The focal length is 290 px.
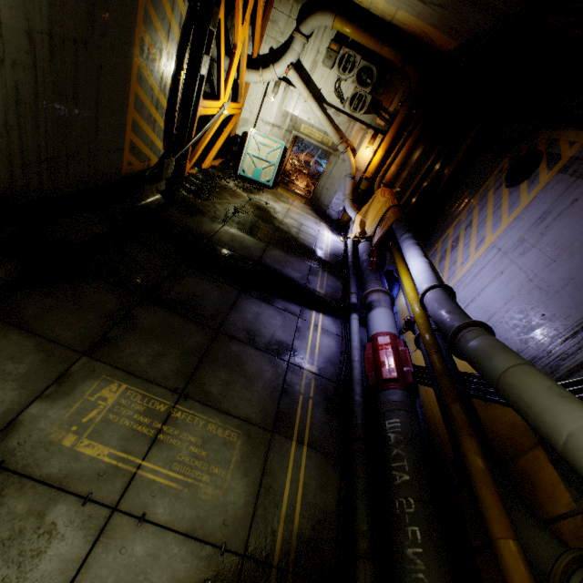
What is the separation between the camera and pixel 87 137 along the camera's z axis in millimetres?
5383

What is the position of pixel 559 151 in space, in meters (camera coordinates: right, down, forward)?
(5.18, -2.70, 5.62)

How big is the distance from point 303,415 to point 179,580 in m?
2.56

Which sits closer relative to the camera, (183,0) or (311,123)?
(183,0)

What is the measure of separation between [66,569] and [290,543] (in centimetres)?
226

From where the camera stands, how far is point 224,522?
3.40 metres

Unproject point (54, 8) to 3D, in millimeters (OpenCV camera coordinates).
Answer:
(-3172, -3781, 3896)

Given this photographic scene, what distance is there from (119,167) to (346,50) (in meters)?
9.47

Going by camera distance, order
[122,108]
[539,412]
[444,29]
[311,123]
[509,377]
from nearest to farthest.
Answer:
[539,412], [509,377], [122,108], [444,29], [311,123]

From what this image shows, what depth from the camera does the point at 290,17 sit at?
11.0m

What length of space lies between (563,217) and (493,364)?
3380mm

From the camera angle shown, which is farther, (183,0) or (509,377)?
(183,0)

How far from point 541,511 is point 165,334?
5690 millimetres

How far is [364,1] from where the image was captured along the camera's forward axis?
9711 millimetres

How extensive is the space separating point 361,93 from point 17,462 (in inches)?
544

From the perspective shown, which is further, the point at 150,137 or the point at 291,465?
the point at 150,137

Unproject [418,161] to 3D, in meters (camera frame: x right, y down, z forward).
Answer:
(5.59, -5.71, 12.83)

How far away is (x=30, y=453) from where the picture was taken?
3166 mm

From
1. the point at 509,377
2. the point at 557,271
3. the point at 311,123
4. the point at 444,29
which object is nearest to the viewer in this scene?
the point at 509,377

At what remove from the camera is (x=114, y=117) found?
19.0ft

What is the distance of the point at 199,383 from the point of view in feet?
15.2

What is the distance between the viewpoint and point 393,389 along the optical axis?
17.5 feet

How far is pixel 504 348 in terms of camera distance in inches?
140
